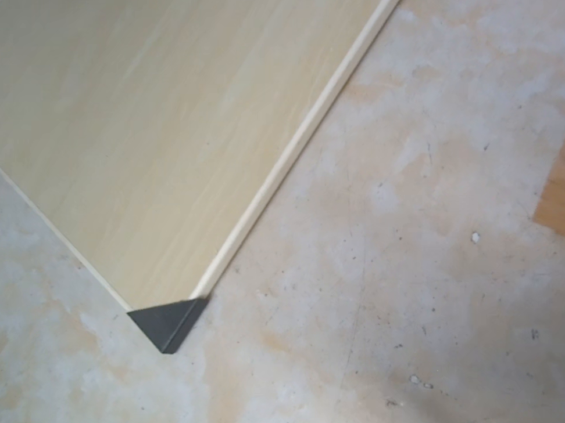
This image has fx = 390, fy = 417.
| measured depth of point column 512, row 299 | 5.6 inches. |
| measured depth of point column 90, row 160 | 11.1 inches. |
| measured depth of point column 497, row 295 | 5.7 inches. |
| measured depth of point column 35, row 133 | 12.5 inches. |
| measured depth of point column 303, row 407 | 6.6 inches. |
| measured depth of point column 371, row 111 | 7.9 inches. |
